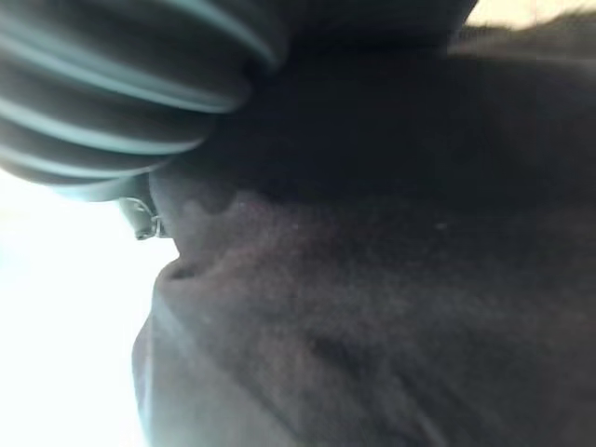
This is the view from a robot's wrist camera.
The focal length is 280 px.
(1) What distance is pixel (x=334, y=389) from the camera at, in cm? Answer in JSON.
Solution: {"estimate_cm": 7.4}
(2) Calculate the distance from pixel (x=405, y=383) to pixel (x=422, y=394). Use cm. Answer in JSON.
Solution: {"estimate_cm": 1.0}
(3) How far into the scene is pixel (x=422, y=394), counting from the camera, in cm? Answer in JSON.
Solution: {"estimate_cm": 9.2}
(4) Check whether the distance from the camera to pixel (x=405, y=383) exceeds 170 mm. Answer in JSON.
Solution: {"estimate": false}
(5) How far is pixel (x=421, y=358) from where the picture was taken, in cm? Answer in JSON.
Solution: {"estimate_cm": 8.7}
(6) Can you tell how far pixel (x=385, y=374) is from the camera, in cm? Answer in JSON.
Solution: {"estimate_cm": 7.4}
